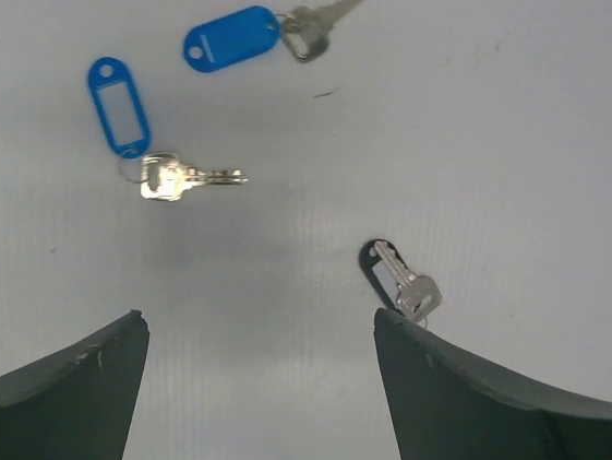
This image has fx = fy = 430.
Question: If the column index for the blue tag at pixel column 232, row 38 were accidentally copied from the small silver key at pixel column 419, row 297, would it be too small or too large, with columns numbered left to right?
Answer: too large

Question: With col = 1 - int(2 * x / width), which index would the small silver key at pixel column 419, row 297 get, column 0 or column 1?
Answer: column 0

